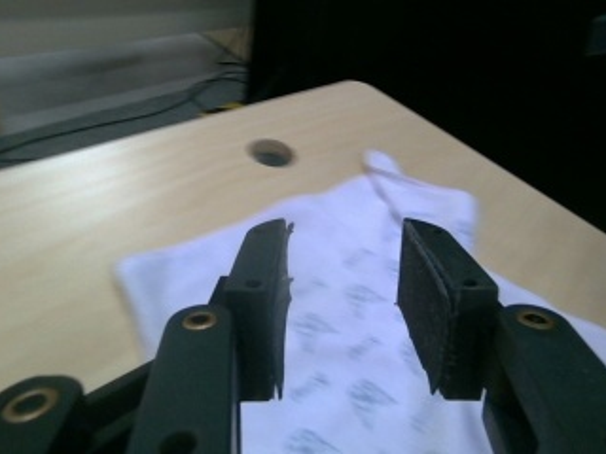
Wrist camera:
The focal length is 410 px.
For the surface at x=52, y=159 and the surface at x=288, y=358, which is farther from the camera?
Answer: The more distant is the surface at x=52, y=159.
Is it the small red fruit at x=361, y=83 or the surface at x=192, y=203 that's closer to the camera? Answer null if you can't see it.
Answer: null
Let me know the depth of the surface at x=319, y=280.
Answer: Maybe 32.2 cm.
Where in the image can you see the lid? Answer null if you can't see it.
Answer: null
